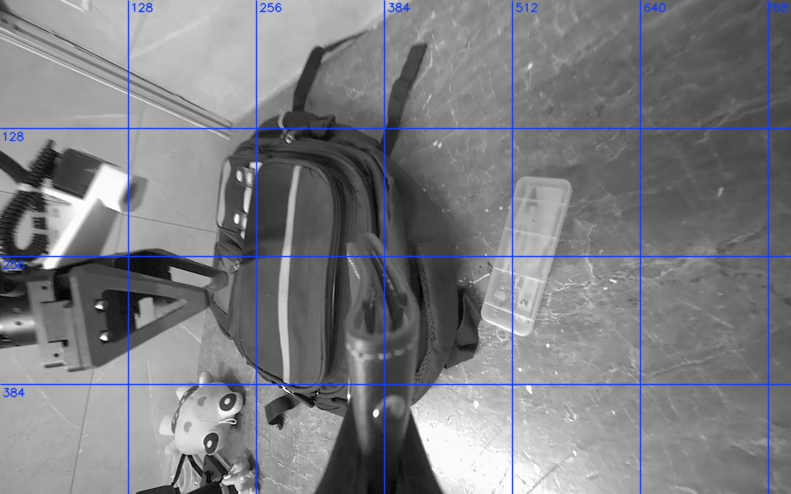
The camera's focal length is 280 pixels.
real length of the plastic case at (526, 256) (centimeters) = 12.7
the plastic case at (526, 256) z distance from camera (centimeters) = 23.7
